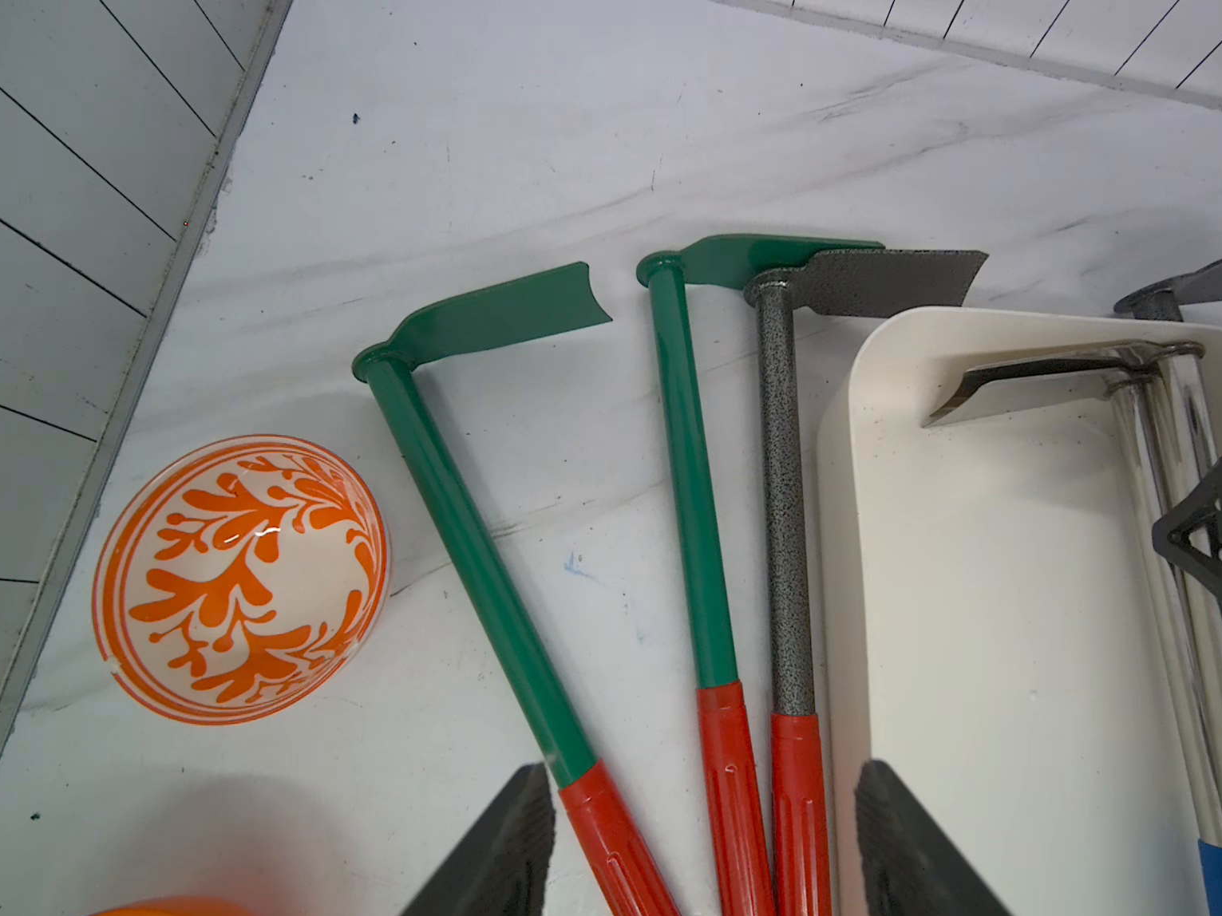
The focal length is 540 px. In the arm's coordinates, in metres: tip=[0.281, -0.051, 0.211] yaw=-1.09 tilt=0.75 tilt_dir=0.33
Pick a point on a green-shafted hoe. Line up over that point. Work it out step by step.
Green-shafted hoe: pixel (469, 539)
Going straight down, the gripper lands at: (628, 688)
Offset right in the image ≈ -0.082 m
Offset up in the image ≈ 0.068 m
Image right, in the arm's axes = (cos(yaw), sin(yaw)) = (cos(-1.09), sin(-1.09)) = (0.462, -0.887)
Image up, in the arm's axes = (-sin(yaw), cos(yaw)) = (0.887, 0.462)
Move = offset right × image right + offset up × image up = -0.082 × (0.462, -0.887) + 0.068 × (0.887, 0.462) = (0.022, 0.104) m
Goal = tip + move = (0.281, -0.051) + (0.022, 0.104) = (0.303, 0.053) m
Distance to move = √(0.022² + 0.104²) = 0.106 m
Lined up already (within 0.02 m)? 0.106 ≥ 0.02, so no
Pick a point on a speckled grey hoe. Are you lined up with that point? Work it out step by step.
Speckled grey hoe: pixel (786, 497)
Going straight down, the gripper lands at: (628, 688)
Offset right in the image ≈ 0.083 m
Offset up in the image ≈ 0.093 m
Image right, in the arm's axes = (cos(yaw), sin(yaw)) = (cos(-1.09), sin(-1.09)) = (0.462, -0.887)
Image up, in the arm's axes = (-sin(yaw), cos(yaw)) = (0.887, 0.462)
Move = offset right × image right + offset up × image up = 0.083 × (0.462, -0.887) + 0.093 × (0.887, 0.462) = (0.121, -0.031) m
Goal = tip + move = (0.281, -0.051) + (0.121, -0.031) = (0.402, -0.082) m
Distance to move = √(0.121² + (-0.031)²) = 0.125 m
Lined up (within 0.02 m)? 0.125 ≥ 0.02, so no
